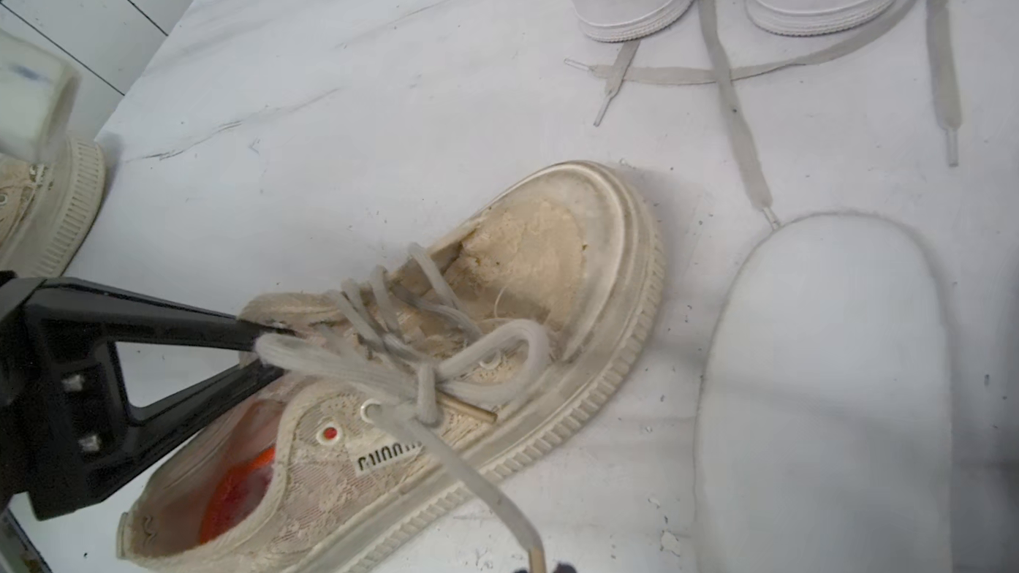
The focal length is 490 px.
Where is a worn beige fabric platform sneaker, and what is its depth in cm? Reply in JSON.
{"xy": [482, 346], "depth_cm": 18.1}
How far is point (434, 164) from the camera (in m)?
0.322
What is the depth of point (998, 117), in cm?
21.3
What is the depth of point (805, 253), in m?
0.209
